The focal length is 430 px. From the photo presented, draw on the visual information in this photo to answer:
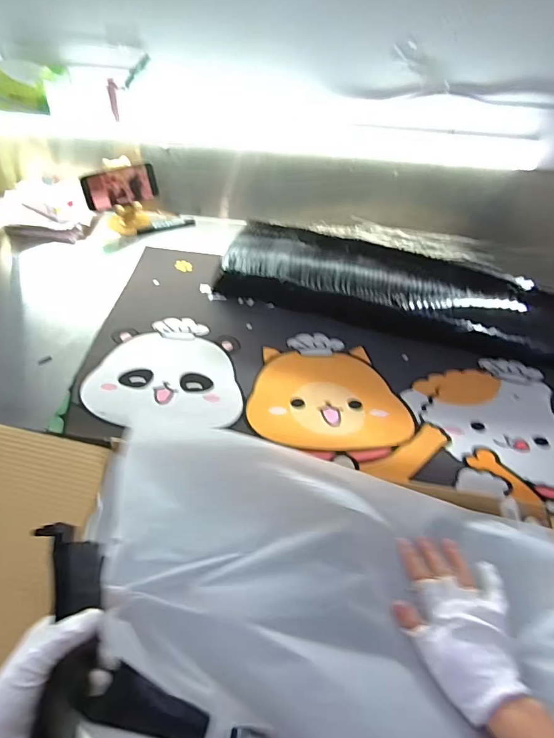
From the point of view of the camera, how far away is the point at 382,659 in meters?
0.446

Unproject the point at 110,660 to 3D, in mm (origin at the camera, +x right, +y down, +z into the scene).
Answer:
(-153, 263, 386)

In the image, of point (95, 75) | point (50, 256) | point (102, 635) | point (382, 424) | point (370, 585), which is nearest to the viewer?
point (102, 635)

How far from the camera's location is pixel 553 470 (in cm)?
64.8

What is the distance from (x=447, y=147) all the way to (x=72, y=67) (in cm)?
76.7

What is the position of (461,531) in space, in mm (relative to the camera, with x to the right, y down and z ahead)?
(218, 194, 550)

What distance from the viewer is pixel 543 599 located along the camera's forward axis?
50.5cm

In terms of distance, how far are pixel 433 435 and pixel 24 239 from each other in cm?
91.9

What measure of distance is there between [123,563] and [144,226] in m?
0.754

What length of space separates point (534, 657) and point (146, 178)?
3.236 ft

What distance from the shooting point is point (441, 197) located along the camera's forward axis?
38.27 inches

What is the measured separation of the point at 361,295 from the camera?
78.7 cm

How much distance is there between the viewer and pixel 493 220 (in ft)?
3.367

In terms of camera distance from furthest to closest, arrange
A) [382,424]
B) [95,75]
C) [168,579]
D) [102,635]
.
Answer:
1. [95,75]
2. [382,424]
3. [168,579]
4. [102,635]

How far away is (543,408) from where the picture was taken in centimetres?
72.2

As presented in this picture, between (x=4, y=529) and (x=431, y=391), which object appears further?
(x=431, y=391)

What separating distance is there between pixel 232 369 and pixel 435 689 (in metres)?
0.465

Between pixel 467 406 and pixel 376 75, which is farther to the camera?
pixel 376 75

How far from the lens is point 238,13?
0.787m

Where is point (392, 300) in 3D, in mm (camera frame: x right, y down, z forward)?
(200, -124, 787)

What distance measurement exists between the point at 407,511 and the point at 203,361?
374 millimetres

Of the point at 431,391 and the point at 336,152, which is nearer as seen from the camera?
the point at 431,391

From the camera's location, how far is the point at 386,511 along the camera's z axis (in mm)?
530
